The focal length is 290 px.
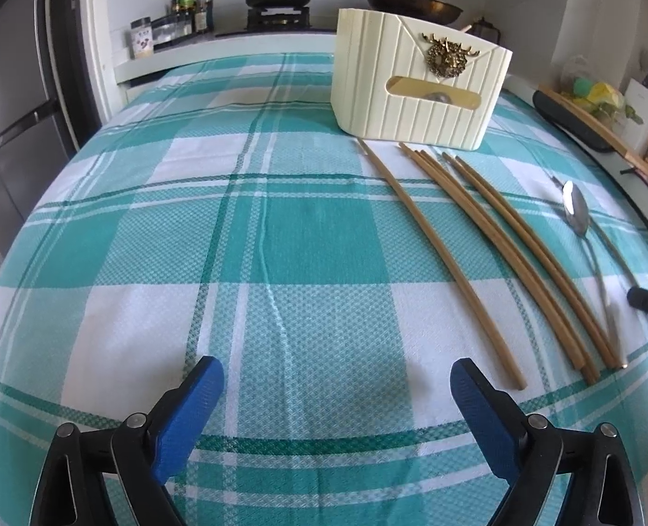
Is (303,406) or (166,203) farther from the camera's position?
(166,203)

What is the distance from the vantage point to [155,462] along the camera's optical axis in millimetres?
53

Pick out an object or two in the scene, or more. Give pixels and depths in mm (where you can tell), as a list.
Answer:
- teal checked tablecloth [262,269]: 150 mm
- cream ribbed utensil holder [419,97]: 220 mm
- fridge [5,111]
- wok [412,1]

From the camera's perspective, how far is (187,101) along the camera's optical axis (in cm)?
33.0

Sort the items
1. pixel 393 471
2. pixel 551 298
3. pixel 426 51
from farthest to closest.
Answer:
pixel 426 51 > pixel 551 298 > pixel 393 471

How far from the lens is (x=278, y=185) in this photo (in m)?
0.197

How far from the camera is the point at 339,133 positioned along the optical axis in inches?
10.18

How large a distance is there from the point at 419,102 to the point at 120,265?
26.7cm

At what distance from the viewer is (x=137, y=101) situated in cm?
36.4

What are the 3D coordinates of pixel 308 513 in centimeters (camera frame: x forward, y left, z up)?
(7.7, 0.7, -9.2)

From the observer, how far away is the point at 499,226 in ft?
0.589

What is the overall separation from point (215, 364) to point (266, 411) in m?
0.028

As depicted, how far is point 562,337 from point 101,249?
0.300m

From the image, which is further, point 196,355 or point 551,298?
point 551,298

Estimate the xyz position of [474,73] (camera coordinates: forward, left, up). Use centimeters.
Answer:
(19.4, -13.4, 17.6)

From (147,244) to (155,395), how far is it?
97mm

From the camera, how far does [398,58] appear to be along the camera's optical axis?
7.48 inches

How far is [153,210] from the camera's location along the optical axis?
0.176 m
